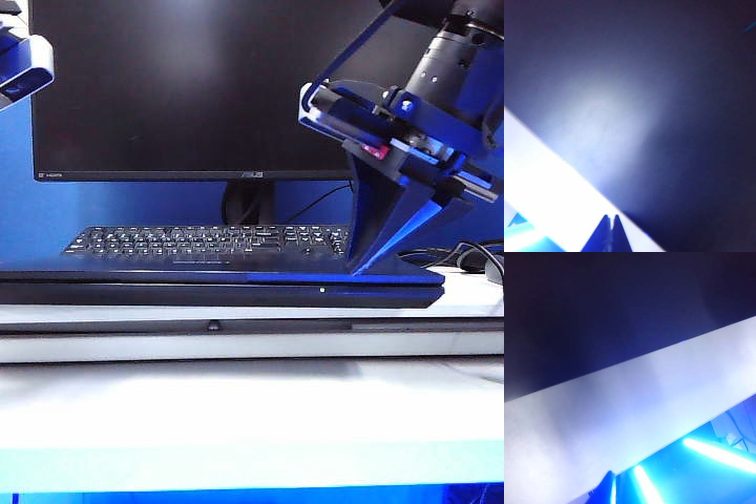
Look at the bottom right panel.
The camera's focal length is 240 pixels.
What's the distance from my viewpoint to point (753, 275)? Roughly is fine. Don't use digits.
one hundred sixty-one millimetres
What distance is the blurred dark lid at pixel (600, 304) from the camera at? Roughly is fine. Don't use digits.
one hundred thirty-nine millimetres
In this picture, how far from the camera is point (644, 267)? Roughly is fine. Don't use digits.
one hundred forty-three millimetres
What's the distance to point (524, 392) from the camera position? Roughly is fine. Don't use digits.
one hundred thirty-four millimetres
Give me the range from the camera to point (577, 292). Roughly is fine. Don't use digits.
one hundred thirty-five millimetres
